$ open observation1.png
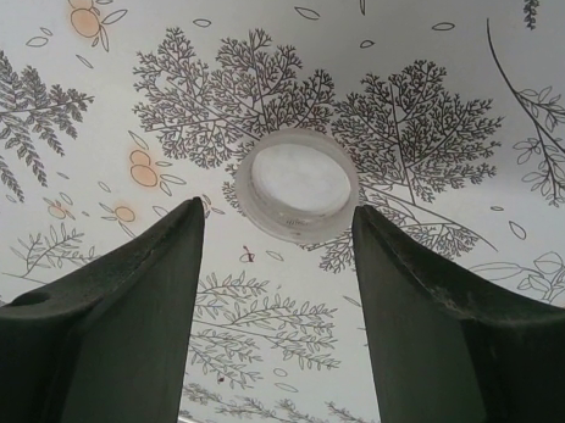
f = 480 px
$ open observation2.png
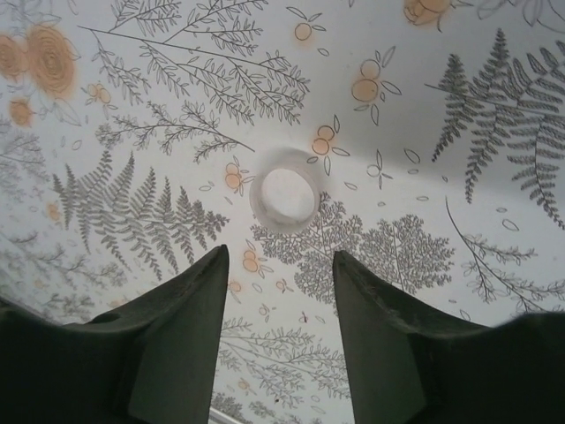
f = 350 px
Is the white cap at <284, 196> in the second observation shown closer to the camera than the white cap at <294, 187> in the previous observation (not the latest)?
Nope

